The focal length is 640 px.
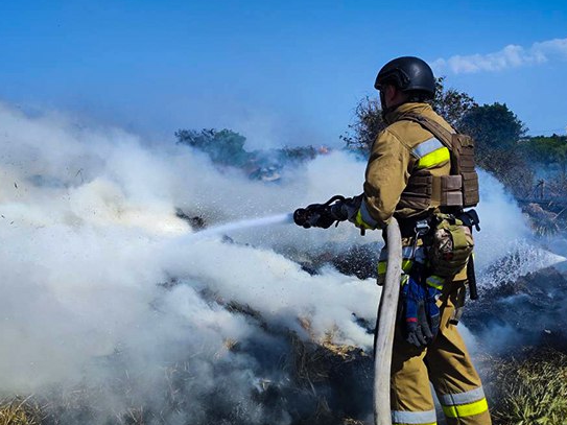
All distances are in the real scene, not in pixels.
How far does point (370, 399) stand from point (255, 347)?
1.29 m

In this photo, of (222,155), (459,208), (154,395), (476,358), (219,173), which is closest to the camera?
(459,208)

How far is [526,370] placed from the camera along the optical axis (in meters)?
6.33

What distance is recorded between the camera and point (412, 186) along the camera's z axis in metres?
4.43

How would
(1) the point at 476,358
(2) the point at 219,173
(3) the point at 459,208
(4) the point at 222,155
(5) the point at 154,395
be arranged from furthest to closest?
1. (4) the point at 222,155
2. (2) the point at 219,173
3. (1) the point at 476,358
4. (5) the point at 154,395
5. (3) the point at 459,208

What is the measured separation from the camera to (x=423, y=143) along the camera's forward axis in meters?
4.33

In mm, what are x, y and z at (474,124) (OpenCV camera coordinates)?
(5112, -2354, 18017)

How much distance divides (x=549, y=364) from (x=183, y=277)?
3810 millimetres

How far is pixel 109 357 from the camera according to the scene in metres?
5.85

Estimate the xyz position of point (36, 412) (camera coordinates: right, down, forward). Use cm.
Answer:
(-212, 172, 523)

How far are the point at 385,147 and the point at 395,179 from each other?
221 millimetres

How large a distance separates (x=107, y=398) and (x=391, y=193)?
10.2ft

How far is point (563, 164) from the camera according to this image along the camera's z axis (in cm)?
1923

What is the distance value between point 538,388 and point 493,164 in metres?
10.9

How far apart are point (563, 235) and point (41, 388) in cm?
869

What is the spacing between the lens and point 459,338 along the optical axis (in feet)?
15.1

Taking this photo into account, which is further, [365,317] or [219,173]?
[219,173]

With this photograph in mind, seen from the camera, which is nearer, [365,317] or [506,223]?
[365,317]

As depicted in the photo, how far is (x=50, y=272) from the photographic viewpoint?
20.7 feet

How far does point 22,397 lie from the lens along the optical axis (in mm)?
5362

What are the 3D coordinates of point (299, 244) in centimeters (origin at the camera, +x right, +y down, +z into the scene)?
(23, 53, 1037)

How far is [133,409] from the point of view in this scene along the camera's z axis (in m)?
5.34
